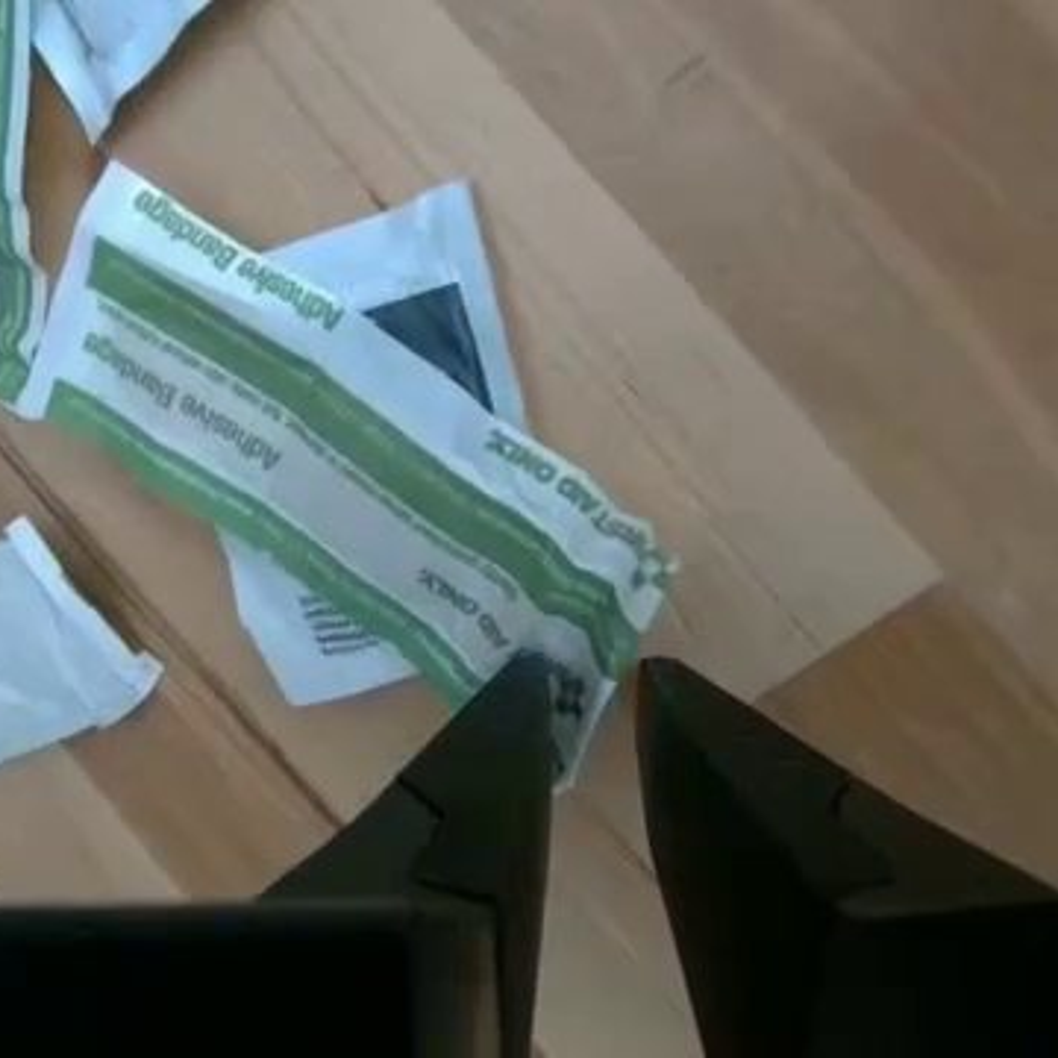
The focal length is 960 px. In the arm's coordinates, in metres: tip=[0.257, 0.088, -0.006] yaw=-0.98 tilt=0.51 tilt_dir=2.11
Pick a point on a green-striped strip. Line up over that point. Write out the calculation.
Green-striped strip: at (474, 518)
Spot straight below the gripper: (608, 691)
Offset right in the picture ≈ -0.017 m
Offset up in the picture ≈ 0.018 m
Picture right, in the arm's axes = (cos(yaw), sin(yaw)) = (cos(-0.98), sin(-0.98)) = (0.557, -0.830)
Picture up, in the arm's axes = (-sin(yaw), cos(yaw)) = (0.830, 0.557)
Move = offset right × picture right + offset up × picture up = -0.017 × (0.557, -0.830) + 0.018 × (0.830, 0.557) = (0.005, 0.024) m
Target = tip + move = (0.257, 0.088) + (0.005, 0.024) = (0.262, 0.112) m
Length of the move = √(0.005² + 0.024²) = 0.025 m
Lined up to begin with (within 0.02 m)? 0.025 ≥ 0.02, so no
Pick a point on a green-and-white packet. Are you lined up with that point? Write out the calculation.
Green-and-white packet: at (271, 412)
Spot straight below the gripper: (608, 691)
Offset right in the picture ≈ -0.044 m
Offset up in the picture ≈ 0.028 m
Picture right, in the arm's axes = (cos(yaw), sin(yaw)) = (cos(-0.98), sin(-0.98)) = (0.557, -0.830)
Picture up, in the arm's axes = (-sin(yaw), cos(yaw)) = (0.830, 0.557)
Move = offset right × picture right + offset up × picture up = -0.044 × (0.557, -0.830) + 0.028 × (0.830, 0.557) = (-0.001, 0.052) m
Target = tip + move = (0.257, 0.088) + (-0.001, 0.052) = (0.256, 0.140) m
Length of the move = √((-0.001)² + 0.052²) = 0.052 m
Lined up (within 0.02 m)? 0.052 ≥ 0.02, so no
